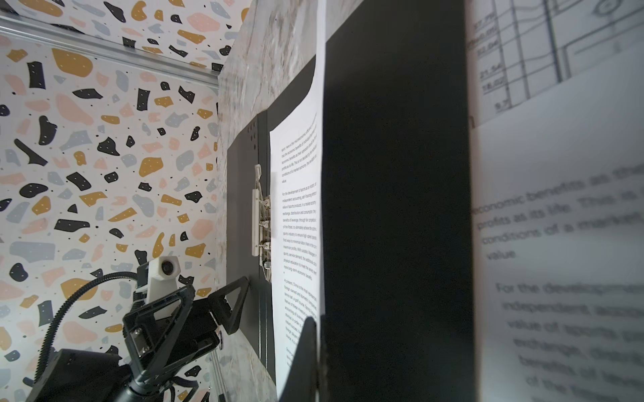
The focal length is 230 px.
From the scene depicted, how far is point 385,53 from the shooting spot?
0.412 feet

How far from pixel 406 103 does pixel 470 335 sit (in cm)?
10.1

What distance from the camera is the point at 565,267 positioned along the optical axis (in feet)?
0.225

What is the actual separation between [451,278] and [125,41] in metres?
0.757

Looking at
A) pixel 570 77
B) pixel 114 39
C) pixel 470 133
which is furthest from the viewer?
pixel 114 39

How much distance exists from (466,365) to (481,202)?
0.062m

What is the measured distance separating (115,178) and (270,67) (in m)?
0.547

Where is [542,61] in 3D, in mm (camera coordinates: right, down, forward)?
(74, -42, 73)

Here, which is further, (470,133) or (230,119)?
(230,119)

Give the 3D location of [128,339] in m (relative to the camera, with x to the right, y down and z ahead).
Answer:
(-0.200, 0.140, 0.239)

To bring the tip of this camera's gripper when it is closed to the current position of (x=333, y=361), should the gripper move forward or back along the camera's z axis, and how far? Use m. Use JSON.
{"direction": "back", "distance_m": 0.026}

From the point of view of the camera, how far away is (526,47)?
0.077 meters

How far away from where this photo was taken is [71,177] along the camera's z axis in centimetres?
53.2

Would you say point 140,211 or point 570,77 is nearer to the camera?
point 570,77

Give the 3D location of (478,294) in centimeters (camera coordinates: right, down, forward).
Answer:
(6.3, 3.5, 8.8)

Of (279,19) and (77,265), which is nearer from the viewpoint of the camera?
(279,19)

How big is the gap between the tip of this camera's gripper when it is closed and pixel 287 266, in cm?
13.2

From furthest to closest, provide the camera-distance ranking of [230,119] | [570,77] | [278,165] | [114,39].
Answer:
1. [114,39]
2. [230,119]
3. [278,165]
4. [570,77]

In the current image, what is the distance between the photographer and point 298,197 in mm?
203

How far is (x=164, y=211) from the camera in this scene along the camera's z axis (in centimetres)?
62.8

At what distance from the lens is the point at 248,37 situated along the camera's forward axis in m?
0.372

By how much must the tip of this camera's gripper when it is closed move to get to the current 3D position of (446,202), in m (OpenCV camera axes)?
(0.057, -0.049, 0.004)

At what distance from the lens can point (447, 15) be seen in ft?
0.320

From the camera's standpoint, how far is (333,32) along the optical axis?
171 millimetres

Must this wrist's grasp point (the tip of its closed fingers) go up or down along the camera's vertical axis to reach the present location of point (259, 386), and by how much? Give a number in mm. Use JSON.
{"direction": "down", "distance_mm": 188}

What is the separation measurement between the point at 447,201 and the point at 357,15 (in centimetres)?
12.6

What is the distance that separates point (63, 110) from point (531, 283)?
2.683ft
